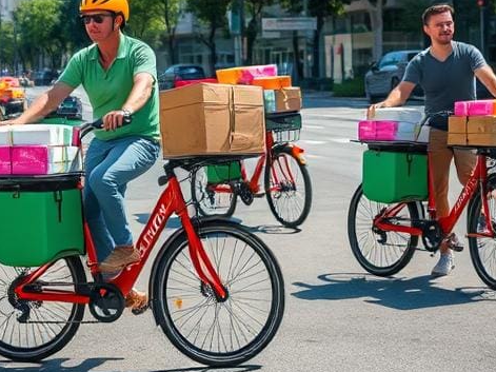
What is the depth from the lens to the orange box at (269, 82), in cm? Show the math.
Edges: (252, 82), (291, 82)
True size across the view ≈ 37.6 cm
Size in the image = 291 - 252 = 39 px
Focal length ≈ 950 px
Distance = focal length × true size / size in the image = 950 × 37.6 / 39 = 915.9 cm
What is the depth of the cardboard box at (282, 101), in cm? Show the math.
Edges: (264, 99), (302, 99)
True size across the view ≈ 35.3 cm
Size in the image = 302 - 264 = 38 px
Distance = focal length × true size / size in the image = 950 × 35.3 / 38 = 882.5 cm
